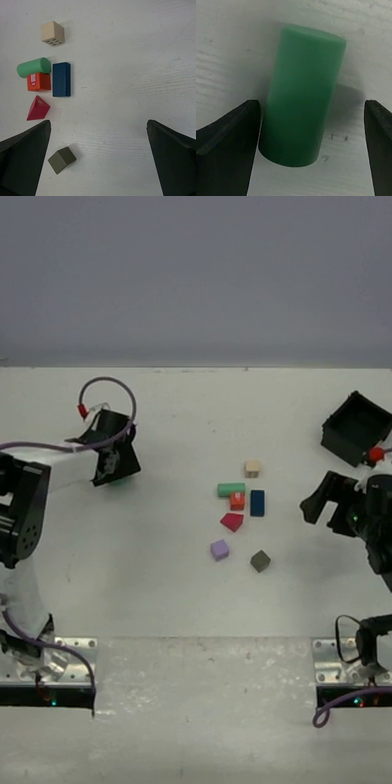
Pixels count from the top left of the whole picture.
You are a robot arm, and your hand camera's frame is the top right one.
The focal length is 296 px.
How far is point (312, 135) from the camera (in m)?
0.134
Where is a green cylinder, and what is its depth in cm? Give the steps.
Pixel: (302, 97)
Edges: (268, 89), (329, 104)
Apparent size = sqrt((329 - 268)^2 + (104 - 89)^2) = 63 px
Physical size ≈ 2.8 cm
Depth = focal length * physical size / apparent size = 296 * 2.8 / 63 = 13.2 cm
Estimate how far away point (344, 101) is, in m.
0.157
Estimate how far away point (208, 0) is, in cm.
13.3
